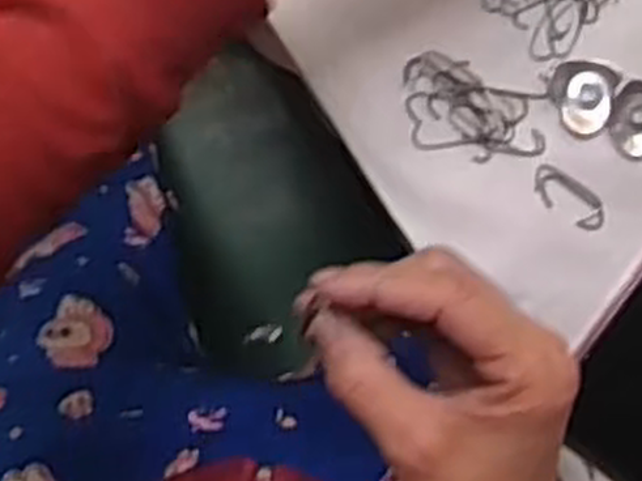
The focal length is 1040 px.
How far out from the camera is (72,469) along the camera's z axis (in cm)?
57.2

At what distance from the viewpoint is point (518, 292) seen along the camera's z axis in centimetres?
46.6

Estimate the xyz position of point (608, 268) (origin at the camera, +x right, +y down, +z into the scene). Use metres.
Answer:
(0.134, 0.013, 0.473)

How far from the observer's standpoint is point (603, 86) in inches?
18.29

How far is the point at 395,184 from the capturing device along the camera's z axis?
464 mm

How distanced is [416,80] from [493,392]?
0.617 feet

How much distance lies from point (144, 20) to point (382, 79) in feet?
0.548

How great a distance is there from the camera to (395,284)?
32.2 cm

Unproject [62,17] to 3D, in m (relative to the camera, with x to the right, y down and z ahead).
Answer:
(-0.074, -0.066, 0.326)

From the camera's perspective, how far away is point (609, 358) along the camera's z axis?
0.473 m

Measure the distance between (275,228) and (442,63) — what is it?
743mm

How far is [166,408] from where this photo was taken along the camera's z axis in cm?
59.0

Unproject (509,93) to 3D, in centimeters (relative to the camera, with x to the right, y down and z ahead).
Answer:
(8.6, -6.8, 47.0)

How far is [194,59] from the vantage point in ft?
1.134

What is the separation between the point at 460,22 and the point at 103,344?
0.325 meters

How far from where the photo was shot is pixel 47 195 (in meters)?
0.351
